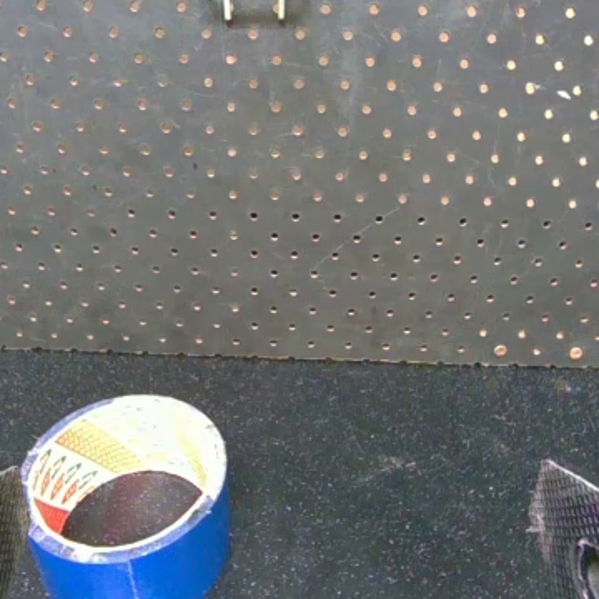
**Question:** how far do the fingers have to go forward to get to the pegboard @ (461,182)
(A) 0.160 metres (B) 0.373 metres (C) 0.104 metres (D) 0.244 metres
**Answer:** D

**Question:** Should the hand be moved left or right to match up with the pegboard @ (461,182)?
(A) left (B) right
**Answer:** B

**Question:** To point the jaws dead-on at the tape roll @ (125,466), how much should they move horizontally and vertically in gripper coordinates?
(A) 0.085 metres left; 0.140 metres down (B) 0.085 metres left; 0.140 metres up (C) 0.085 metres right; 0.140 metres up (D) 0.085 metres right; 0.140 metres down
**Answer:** A

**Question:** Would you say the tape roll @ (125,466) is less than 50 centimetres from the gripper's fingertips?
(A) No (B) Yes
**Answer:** B

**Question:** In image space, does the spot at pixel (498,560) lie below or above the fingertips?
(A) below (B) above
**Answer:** A

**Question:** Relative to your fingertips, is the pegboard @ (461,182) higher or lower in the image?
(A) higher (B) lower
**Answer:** A

